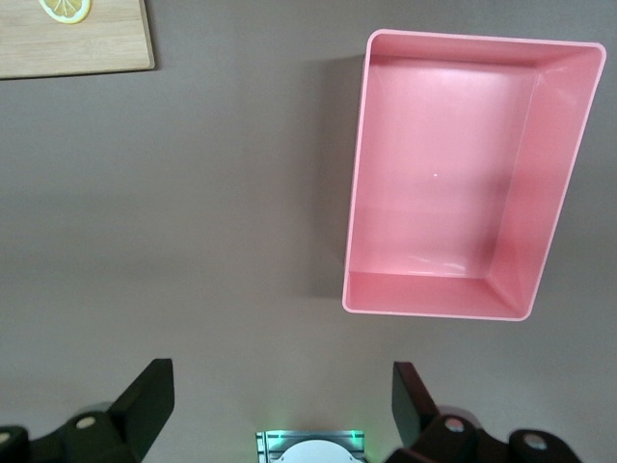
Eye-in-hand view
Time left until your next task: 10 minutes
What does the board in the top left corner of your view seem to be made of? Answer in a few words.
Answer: Light-coloured wood
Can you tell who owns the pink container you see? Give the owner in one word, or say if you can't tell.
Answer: Unknown
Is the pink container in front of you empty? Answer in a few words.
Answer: Yes, it's empty
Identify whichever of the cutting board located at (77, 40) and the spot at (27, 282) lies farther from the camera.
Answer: spot at (27, 282)
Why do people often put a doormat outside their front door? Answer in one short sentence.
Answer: It lets people wipe dirt off their shoes before going inside.
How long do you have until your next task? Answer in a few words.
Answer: 10 minutes
